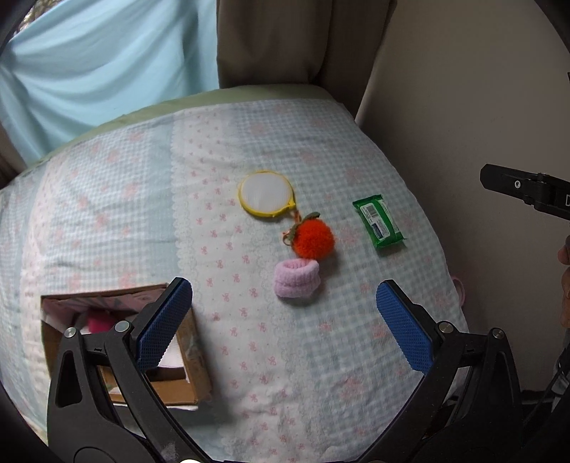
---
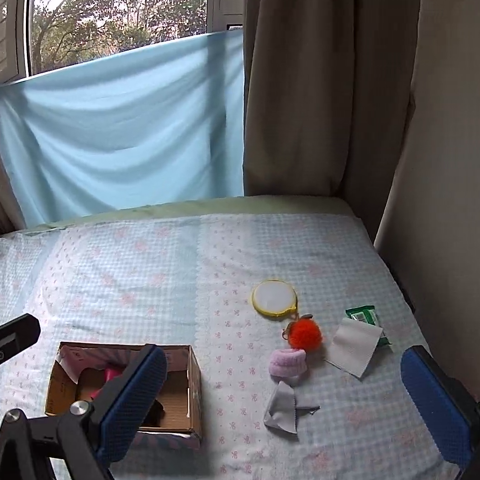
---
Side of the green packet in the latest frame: right.
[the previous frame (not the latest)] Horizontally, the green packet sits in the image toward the right.
